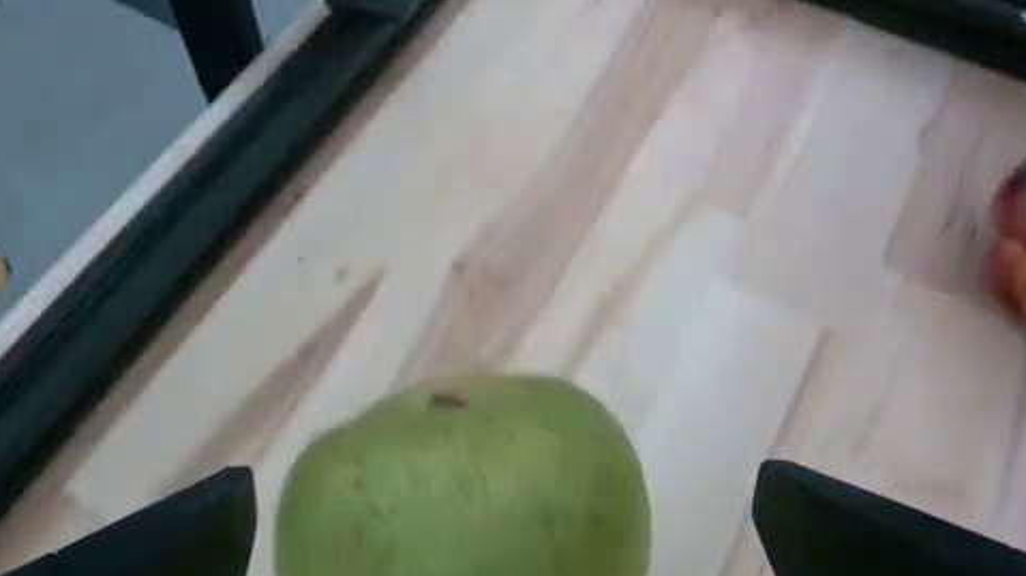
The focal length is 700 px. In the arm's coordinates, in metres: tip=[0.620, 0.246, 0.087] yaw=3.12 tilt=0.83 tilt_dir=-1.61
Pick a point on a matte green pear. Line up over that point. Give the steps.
Matte green pear: at (465, 508)
Where the gripper would land: (502, 506)
Offset right in the image ≈ -0.006 m
Offset up in the image ≈ -0.001 m
Image right, in the arm's axes = (cos(yaw), sin(yaw)) = (cos(3.12), sin(3.12)) = (-1.000, 0.022)
Image up, in the arm's axes = (-sin(yaw), cos(yaw)) = (-0.022, -1.000)
Move = offset right × image right + offset up × image up = -0.006 × (-1.000, 0.022) + (-0.001) × (-0.022, -1.000) = (0.006, 0.001) m
Target = tip + move = (0.620, 0.246) + (0.006, 0.001) = (0.626, 0.247) m
Distance to move = √(0.006² + 0.001²) = 0.006 m
Lined up already (within 0.02 m)? 0.006 < 0.02, so yes
